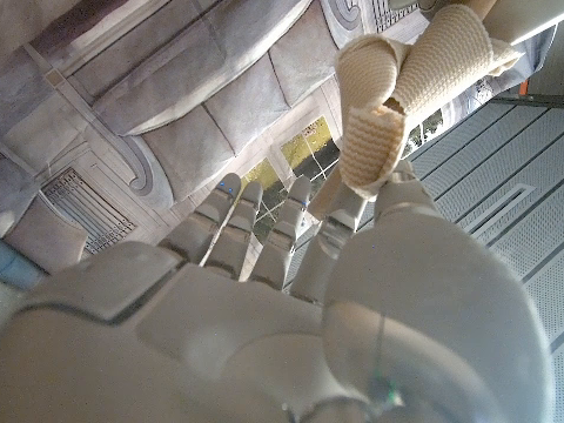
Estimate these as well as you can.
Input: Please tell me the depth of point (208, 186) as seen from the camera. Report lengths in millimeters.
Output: 674 millimeters
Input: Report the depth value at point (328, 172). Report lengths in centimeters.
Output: 78.2 centimeters
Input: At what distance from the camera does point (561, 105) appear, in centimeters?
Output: 175.6 centimeters
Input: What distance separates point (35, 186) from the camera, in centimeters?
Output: 57.4 centimeters
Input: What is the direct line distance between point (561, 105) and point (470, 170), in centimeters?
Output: 73.1 centimeters
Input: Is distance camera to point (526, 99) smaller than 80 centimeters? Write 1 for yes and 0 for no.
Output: 0
